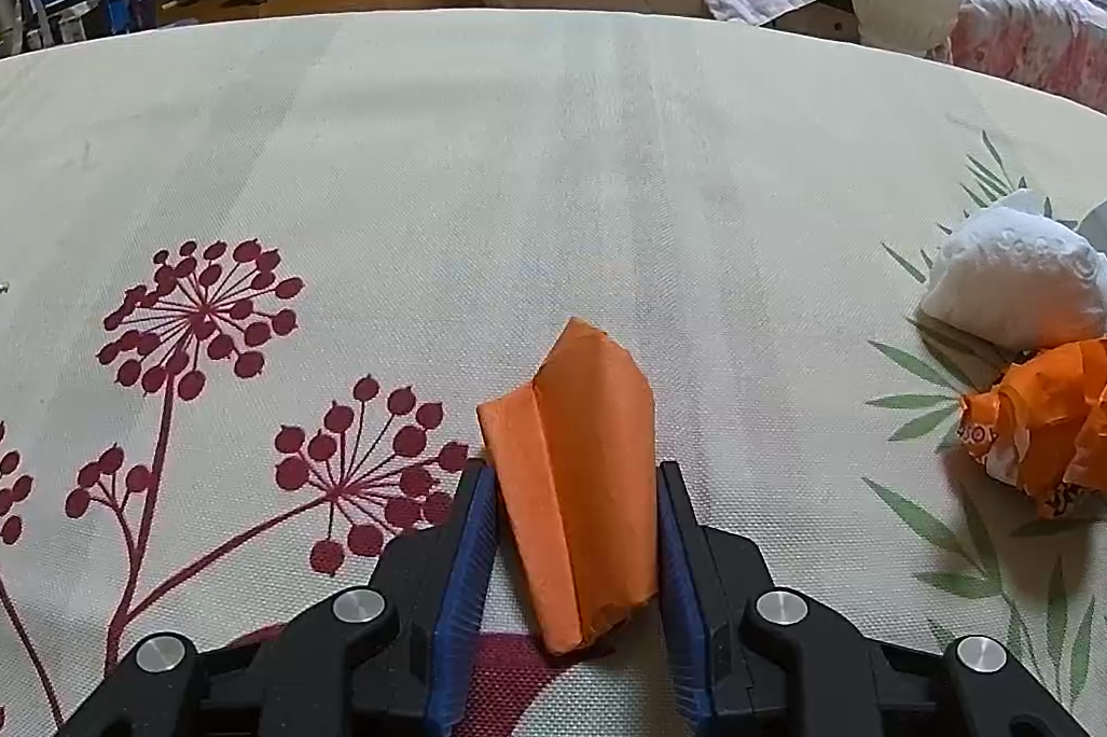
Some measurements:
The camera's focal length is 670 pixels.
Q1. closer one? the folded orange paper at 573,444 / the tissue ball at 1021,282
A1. folded orange paper

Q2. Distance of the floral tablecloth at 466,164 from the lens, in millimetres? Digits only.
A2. 192

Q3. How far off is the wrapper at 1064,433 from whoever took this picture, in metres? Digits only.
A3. 0.103

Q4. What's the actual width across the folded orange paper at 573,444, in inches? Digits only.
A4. 1.1

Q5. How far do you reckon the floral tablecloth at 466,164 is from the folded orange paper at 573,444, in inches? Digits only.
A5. 4.2

